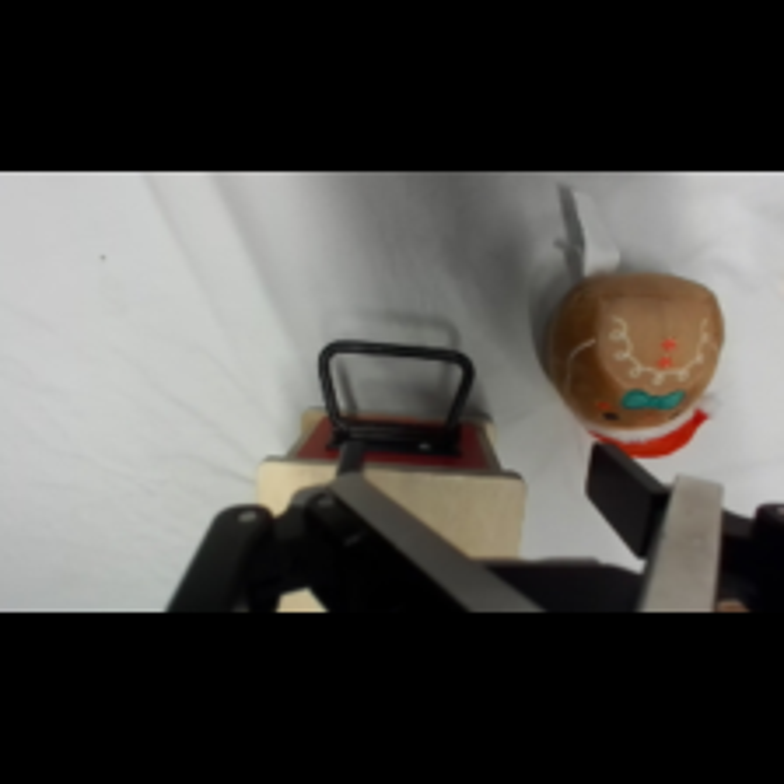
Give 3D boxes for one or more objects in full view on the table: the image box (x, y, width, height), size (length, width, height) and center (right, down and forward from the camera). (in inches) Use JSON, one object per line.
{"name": "brown plush toy", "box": [546, 273, 178, 185], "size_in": [6.0, 3.9, 2.9], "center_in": [6.4, -0.3, 11.3]}

